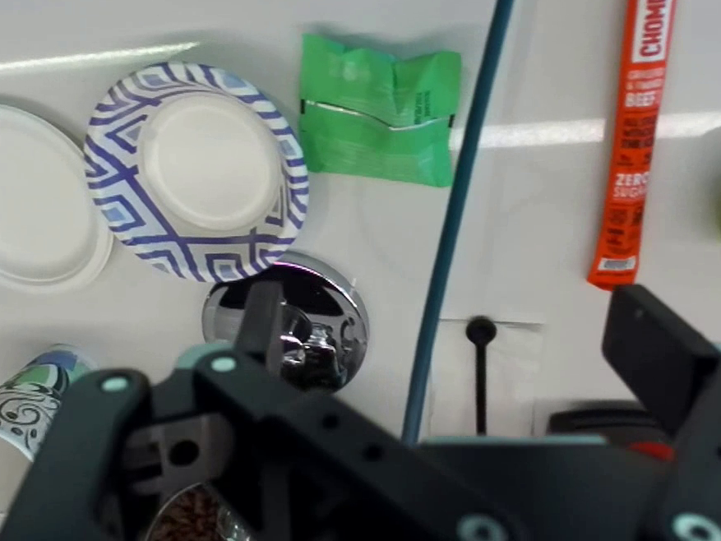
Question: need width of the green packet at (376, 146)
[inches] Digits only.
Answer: 3.8

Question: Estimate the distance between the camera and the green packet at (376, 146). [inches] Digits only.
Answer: 14.7

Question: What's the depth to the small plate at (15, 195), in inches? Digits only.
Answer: 17.9

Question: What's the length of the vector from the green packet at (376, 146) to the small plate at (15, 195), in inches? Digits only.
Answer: 11.0

